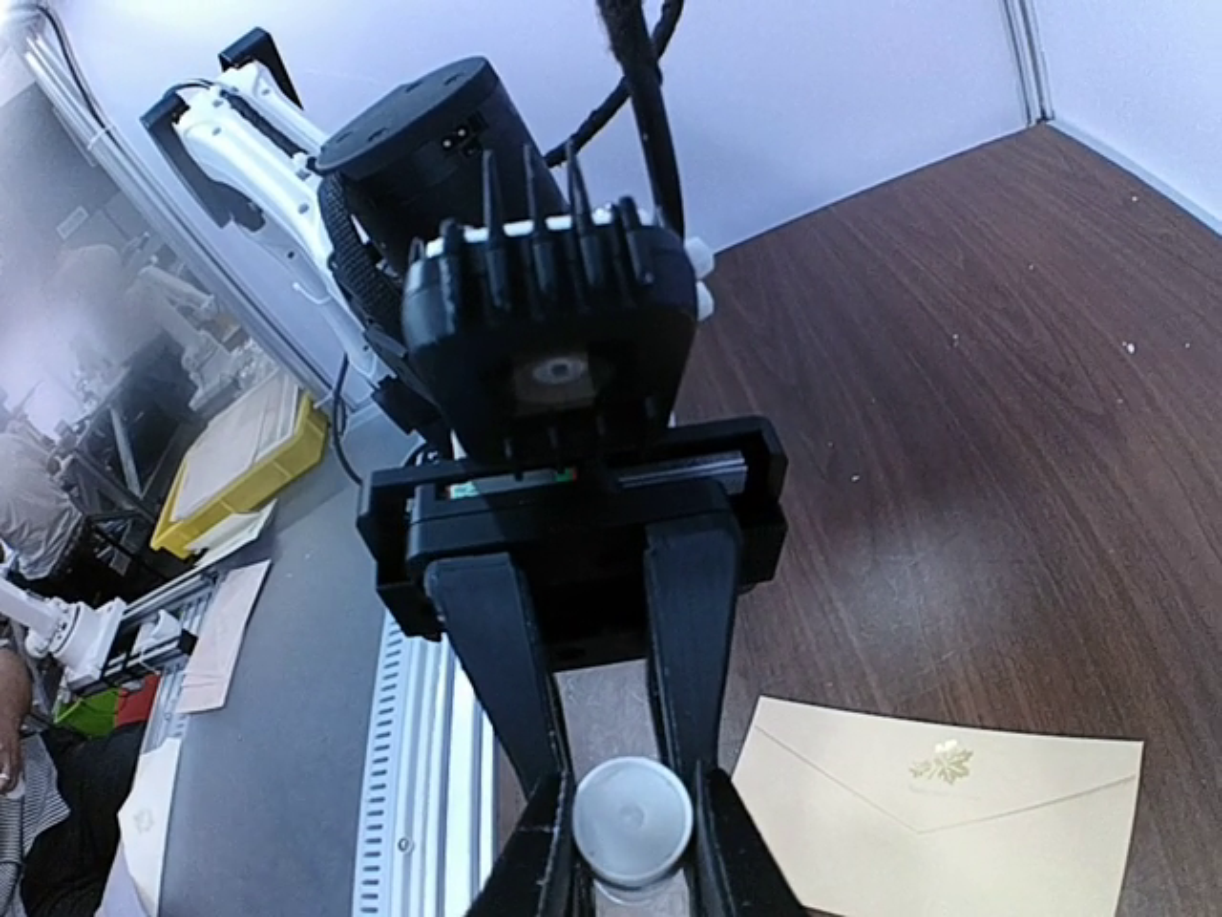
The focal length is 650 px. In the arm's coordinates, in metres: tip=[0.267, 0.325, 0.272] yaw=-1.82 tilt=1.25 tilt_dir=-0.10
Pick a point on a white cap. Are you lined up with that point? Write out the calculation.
White cap: at (631, 807)
Spot straight below the gripper: (631, 801)
Error right in the picture ≈ 0.005 m
Error up in the picture ≈ -0.005 m
Picture right, in the arm's axes = (cos(yaw), sin(yaw)) = (cos(-1.82), sin(-1.82)) = (-0.247, -0.969)
Picture up, in the arm's axes = (-sin(yaw), cos(yaw)) = (0.969, -0.247)
Move = error right * picture right + error up * picture up = 0.005 * (-0.247, -0.969) + (-0.005) * (0.969, -0.247) = (-0.006, -0.004) m
Goal = tip + move = (0.267, 0.325) + (-0.006, -0.004) = (0.261, 0.321) m
Distance to move = sqrt((-0.006)^2 + (-0.004)^2) = 0.007 m
Lined up (within 0.02 m)? 0.007 < 0.02, so yes
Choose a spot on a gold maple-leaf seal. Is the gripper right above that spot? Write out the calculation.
Gold maple-leaf seal: at (948, 765)
Spot straight below the gripper: (631, 801)
Error right in the picture ≈ 0.060 m
Error up in the picture ≈ 0.061 m
Picture right, in the arm's axes = (cos(yaw), sin(yaw)) = (cos(-1.82), sin(-1.82)) = (-0.247, -0.969)
Picture up, in the arm's axes = (-sin(yaw), cos(yaw)) = (0.969, -0.247)
Move = error right * picture right + error up * picture up = 0.060 * (-0.247, -0.969) + 0.061 * (0.969, -0.247) = (0.044, -0.073) m
Goal = tip + move = (0.267, 0.325) + (0.044, -0.073) = (0.311, 0.252) m
Distance to move = sqrt(0.044^2 + (-0.073)^2) = 0.085 m
Lined up (within 0.02 m)? 0.085 >= 0.02, so no
